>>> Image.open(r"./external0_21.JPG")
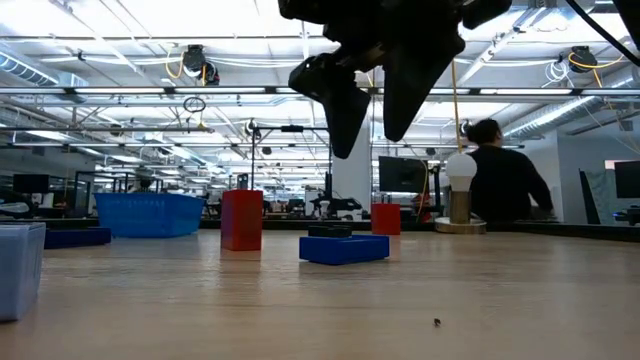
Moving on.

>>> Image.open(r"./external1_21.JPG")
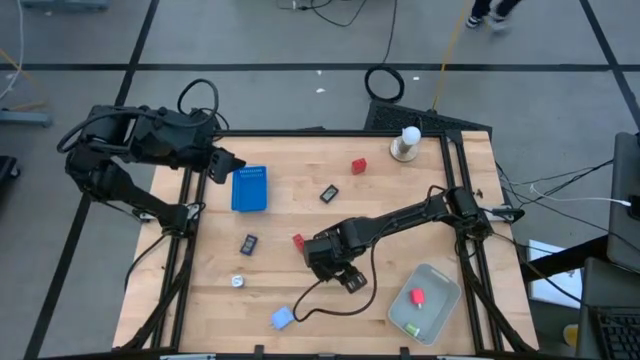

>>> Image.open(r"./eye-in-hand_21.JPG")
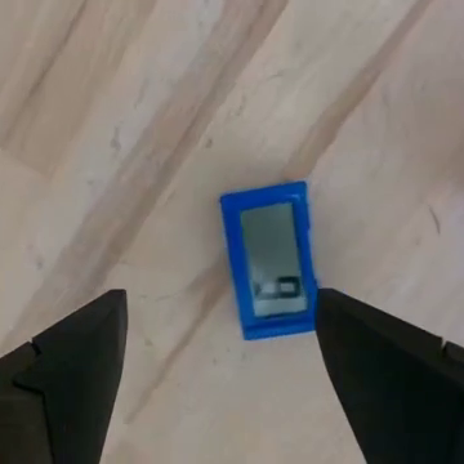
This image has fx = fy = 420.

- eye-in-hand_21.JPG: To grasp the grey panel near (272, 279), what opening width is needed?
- 2.0 cm
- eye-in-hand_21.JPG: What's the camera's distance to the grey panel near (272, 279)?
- 17.3 cm
